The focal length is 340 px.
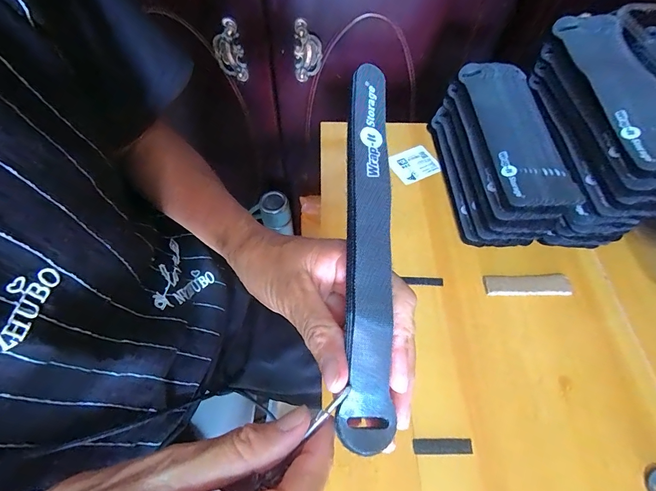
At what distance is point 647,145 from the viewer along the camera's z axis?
0.292 m

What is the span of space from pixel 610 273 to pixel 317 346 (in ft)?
1.207

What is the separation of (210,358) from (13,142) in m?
0.253

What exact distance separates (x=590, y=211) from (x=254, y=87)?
1.608ft

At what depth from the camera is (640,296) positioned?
361 mm

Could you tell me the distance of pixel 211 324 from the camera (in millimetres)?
358

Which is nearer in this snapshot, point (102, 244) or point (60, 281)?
point (60, 281)

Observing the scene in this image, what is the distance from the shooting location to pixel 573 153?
13.77 inches

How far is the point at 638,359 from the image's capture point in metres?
0.333

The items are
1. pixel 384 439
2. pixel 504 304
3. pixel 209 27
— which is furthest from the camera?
pixel 209 27

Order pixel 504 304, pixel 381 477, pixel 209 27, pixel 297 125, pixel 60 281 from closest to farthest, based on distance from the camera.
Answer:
pixel 60 281, pixel 381 477, pixel 504 304, pixel 209 27, pixel 297 125

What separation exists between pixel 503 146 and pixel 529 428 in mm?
265

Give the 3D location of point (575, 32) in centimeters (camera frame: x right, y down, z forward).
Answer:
(26.7, -23.1, 36.8)

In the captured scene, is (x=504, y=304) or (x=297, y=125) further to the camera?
(x=297, y=125)

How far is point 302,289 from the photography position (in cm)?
19.0

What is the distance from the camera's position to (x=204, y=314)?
0.356m

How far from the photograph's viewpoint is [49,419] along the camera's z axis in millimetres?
217

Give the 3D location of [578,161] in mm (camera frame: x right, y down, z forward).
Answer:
(255, -85, 347)

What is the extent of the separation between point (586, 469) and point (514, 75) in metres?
0.397

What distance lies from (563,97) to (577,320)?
233 mm

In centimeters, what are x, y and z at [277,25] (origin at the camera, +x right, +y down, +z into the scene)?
(-7.2, -31.0, 47.9)

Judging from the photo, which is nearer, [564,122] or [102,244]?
[102,244]

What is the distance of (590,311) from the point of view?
352mm
